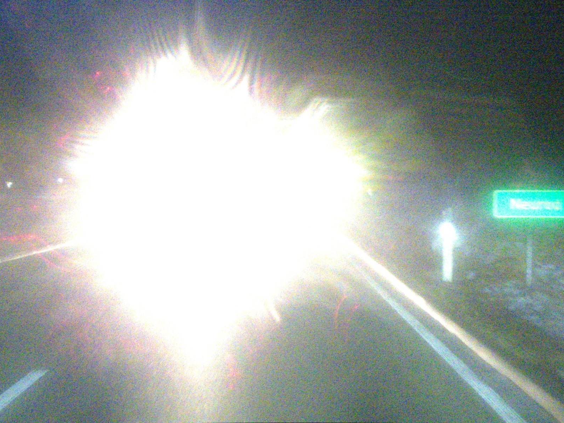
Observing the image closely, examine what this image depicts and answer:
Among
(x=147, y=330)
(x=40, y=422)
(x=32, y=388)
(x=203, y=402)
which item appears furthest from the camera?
(x=147, y=330)

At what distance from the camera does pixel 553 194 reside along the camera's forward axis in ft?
50.6

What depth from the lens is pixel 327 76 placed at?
6610 centimetres

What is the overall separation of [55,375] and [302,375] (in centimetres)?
204

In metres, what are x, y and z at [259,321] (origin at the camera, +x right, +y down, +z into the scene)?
(-0.25, 1.23, 13.61)

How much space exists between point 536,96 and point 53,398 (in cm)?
879

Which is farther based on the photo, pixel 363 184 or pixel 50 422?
pixel 363 184

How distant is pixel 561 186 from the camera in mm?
15417

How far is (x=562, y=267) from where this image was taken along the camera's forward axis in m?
15.4

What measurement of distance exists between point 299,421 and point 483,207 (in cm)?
843

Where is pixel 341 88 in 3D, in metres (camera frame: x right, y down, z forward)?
(3.28, -6.71, 66.16)

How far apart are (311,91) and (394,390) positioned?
190 feet

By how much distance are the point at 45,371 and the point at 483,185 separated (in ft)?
24.5

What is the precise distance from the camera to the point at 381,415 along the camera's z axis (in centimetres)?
801

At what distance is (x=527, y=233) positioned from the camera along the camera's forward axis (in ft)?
50.9

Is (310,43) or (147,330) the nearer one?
(147,330)

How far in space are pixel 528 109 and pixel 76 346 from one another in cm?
696

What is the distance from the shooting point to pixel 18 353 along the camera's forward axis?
35.1ft

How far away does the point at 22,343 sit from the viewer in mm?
11914

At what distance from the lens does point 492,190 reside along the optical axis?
15.6 m

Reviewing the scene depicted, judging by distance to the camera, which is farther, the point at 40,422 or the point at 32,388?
the point at 32,388

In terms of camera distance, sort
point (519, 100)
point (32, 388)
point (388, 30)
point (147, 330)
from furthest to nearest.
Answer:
point (388, 30) → point (519, 100) → point (147, 330) → point (32, 388)

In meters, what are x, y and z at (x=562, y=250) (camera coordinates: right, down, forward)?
(3.59, 0.50, 15.43)
